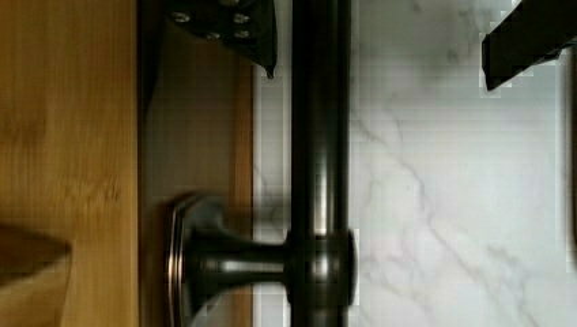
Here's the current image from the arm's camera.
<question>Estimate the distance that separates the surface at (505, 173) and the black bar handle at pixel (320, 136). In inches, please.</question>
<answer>4.8in</answer>
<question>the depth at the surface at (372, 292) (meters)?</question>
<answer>0.229m</answer>
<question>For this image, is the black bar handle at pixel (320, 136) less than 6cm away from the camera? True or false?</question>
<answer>False</answer>
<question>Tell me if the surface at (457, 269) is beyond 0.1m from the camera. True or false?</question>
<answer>True</answer>
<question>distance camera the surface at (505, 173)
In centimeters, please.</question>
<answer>21.7cm</answer>
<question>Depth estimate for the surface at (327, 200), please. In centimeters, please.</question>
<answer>14.7cm</answer>
